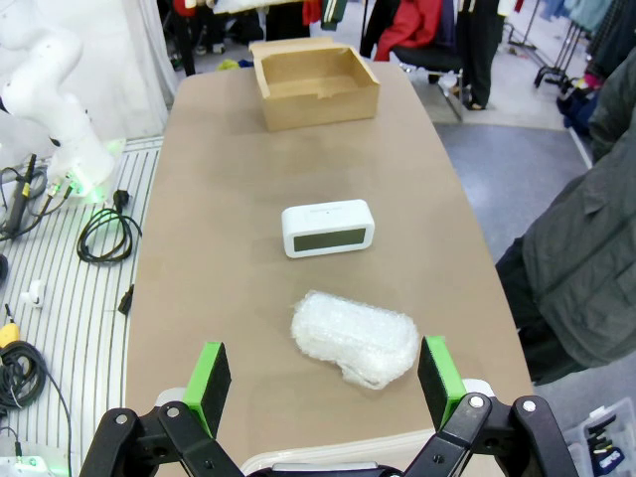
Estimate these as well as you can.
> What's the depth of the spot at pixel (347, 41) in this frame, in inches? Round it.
104
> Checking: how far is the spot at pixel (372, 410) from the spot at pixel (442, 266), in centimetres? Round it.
26
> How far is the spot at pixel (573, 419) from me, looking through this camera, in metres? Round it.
1.21
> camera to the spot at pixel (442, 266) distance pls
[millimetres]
565
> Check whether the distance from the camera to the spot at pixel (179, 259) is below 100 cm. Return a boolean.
True
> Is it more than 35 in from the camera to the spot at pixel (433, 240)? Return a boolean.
False
